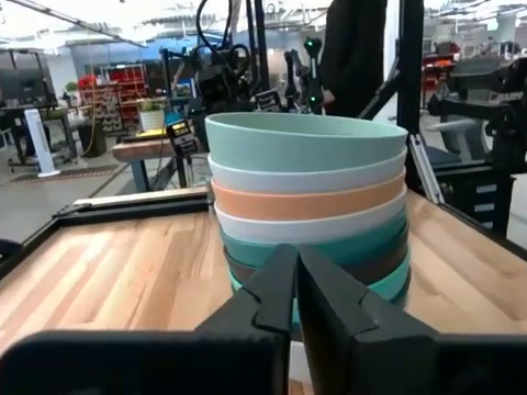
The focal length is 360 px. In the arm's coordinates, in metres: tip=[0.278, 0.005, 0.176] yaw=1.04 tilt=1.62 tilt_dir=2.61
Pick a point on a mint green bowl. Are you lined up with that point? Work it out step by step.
Mint green bowl: at (310, 139)
Where the gripper would land, going straight down: below the image
Offset right in the image ≈ 0.017 m
Offset up in the image ≈ 0.109 m
Image right, in the arm's axes = (cos(yaw), sin(yaw)) = (cos(1.04), sin(1.04)) = (0.506, 0.862)
Image up, in the arm's axes = (-sin(yaw), cos(yaw)) = (-0.862, 0.506)
Move = offset right · image right + offset up · image up = 0.017 · (0.506, 0.862) + 0.109 · (-0.862, 0.506) = (-0.085, 0.070) m
New position = tip + move = (0.278, 0.005) + (-0.085, 0.070) = (0.193, 0.075) m
Distance to move = √((-0.085)² + 0.070²) = 0.110 m
Lined up (within 0.02 m)? 0.110 ≥ 0.02, so no
